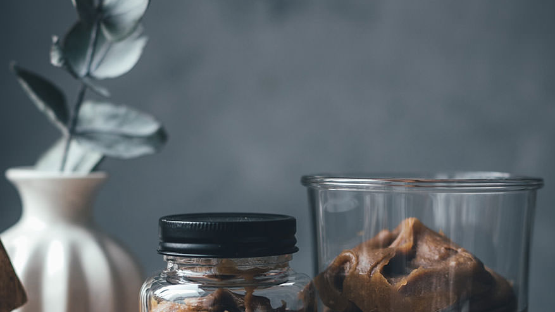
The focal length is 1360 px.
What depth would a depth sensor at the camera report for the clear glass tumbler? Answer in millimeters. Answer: 573
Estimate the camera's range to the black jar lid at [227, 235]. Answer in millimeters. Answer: 554
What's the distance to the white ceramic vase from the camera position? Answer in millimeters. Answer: 661
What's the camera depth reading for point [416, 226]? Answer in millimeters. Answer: 586
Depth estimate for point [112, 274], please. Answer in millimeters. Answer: 673
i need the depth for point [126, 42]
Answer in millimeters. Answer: 702
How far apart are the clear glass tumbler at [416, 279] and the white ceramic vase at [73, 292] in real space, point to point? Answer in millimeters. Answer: 181
